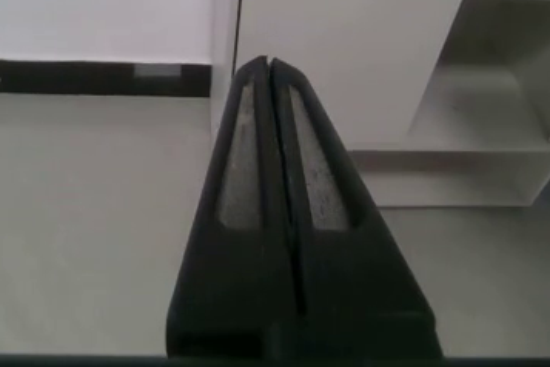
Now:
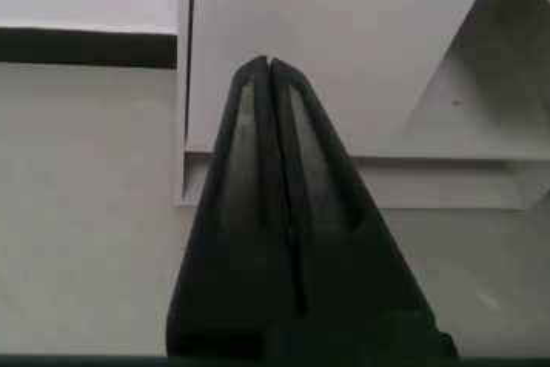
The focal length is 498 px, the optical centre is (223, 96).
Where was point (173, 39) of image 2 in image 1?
[207, 68]
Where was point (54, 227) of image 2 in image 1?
[111, 227]
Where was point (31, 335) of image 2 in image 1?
[97, 315]
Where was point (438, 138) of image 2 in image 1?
[441, 135]
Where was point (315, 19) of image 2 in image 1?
[337, 25]
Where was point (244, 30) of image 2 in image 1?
[281, 35]
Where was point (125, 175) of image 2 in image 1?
[169, 183]
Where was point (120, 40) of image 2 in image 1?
[159, 70]
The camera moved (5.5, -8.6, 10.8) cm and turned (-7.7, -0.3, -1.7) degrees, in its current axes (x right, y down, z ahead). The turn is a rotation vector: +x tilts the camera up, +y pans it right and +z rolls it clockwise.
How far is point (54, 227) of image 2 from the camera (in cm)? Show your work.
Match in image 1: (111, 227)
Lens distortion: small
Corrected for the turn = (111, 227) rotated by (7.7, 0.3, 1.7) degrees = (114, 154)
Parallax in y = 154 - 227 = -73 px
Pixels from centre = 154 - 96 = 58 px
Depth = (focal length * move down - pixels from centre * move ahead) / parallax = (498 * (-8.6) - 58 * 10.8) / (-73) = (-4282.8 - 626.4) / (-73) = -4909.2 / (-73) = 67.2 cm
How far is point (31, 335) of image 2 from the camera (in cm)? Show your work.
Match in image 1: (97, 315)
Lens distortion: small
Corrected for the turn = (97, 315) rotated by (7.7, 0.3, 1.7) degrees = (100, 235)
Parallax in y = 235 - 335 = -100 px
Pixels from centre = 235 - 96 = 139 px
Depth = (focal length * move down - pixels from centre * move ahead) / parallax = (498 * (-8.6) - 139 * 10.8) / (-100) = (-4282.8 - 1501.2) / (-100) = -5784 / (-100) = 57.8 cm
